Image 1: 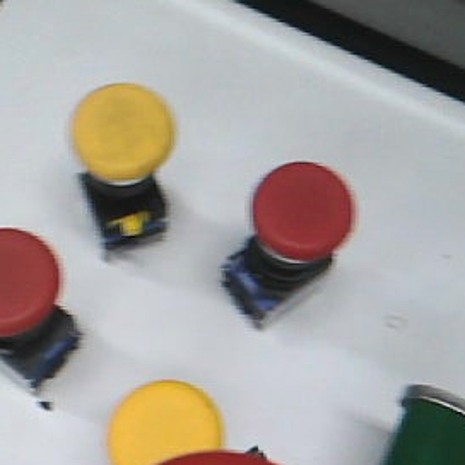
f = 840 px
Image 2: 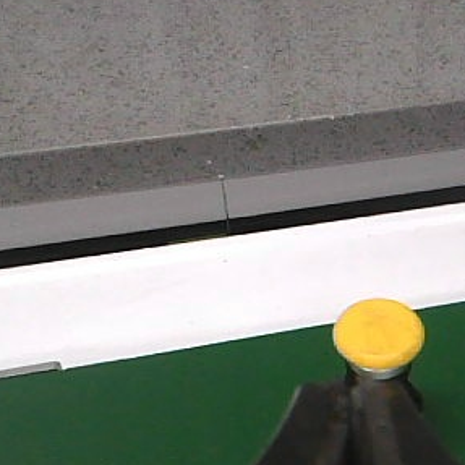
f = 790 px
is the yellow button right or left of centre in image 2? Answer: right
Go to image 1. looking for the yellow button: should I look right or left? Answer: left
